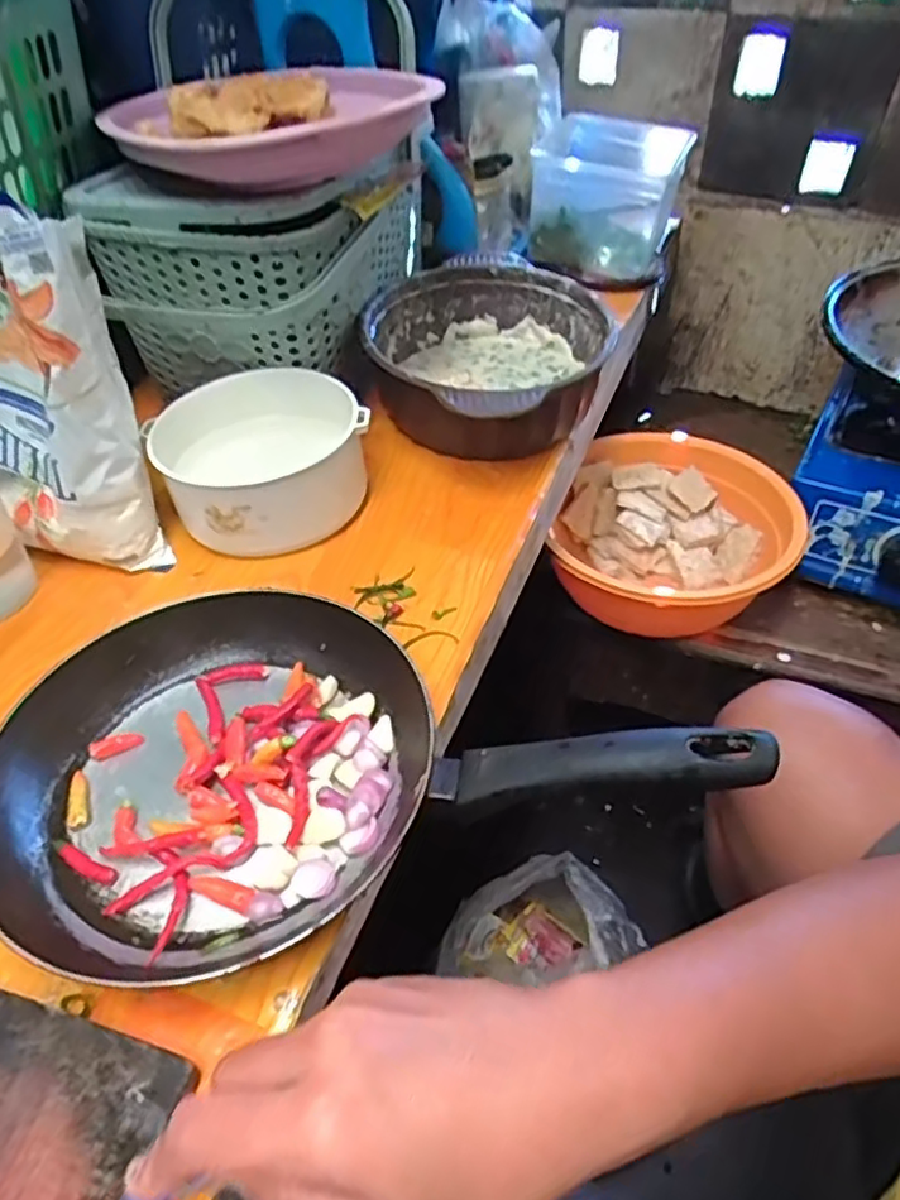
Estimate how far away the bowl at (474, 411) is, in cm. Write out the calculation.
Opposite edges: (360, 341), (617, 341)
Actual size ~ 22.3 cm
Size in pixels = 617 - 360 = 257 px
Focal length ~ 760 px
Distance = focal length * actual size / size in pixels = 760 * 22.3 / 257 = 65.9 cm
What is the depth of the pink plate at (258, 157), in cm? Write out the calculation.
Opposite edges: (102, 132), (444, 84)
Actual size ~ 26.0 cm
Size in pixels = sqrt((444 - 102)**2 + (132 - 84)**2) = 345 px
Distance = focal length * actual size / size in pixels = 760 * 26.0 / 345 = 57.3 cm
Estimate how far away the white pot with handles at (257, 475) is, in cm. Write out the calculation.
Opposite edges: (148, 459), (365, 459)
Actual size ~ 16.5 cm
Size in pixels = 365 - 148 = 217 px
Distance = focal length * actual size / size in pixels = 760 * 16.5 / 217 = 57.8 cm
